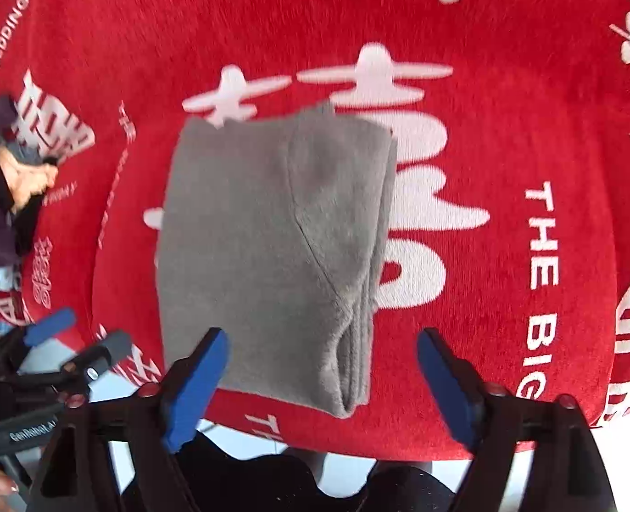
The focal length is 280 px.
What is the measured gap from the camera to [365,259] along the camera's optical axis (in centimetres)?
19.7

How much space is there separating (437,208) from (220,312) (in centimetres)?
20.8

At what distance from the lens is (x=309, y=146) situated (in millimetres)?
220

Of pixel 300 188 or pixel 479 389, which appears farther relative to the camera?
pixel 300 188

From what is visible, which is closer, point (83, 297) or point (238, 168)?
point (238, 168)

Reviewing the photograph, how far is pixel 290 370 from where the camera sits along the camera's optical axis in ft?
0.677

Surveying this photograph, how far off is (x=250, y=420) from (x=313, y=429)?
0.257 ft

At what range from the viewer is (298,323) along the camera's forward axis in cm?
20.2

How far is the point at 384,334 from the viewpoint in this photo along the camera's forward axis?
0.232 m

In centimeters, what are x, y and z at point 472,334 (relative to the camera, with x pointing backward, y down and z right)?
(-20.9, 6.8, 13.5)

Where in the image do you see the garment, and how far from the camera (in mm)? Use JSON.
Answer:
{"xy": [274, 242], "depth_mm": 211}

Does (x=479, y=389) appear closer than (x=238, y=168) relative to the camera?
Yes

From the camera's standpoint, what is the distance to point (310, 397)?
0.202 m

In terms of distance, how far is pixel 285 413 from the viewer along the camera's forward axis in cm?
26.6

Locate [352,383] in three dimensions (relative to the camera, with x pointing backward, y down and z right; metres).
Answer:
(-0.210, 0.103, 0.030)

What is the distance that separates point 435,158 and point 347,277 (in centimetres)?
14.8

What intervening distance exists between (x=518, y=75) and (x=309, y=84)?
26.8 cm

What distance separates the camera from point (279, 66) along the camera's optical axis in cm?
31.3
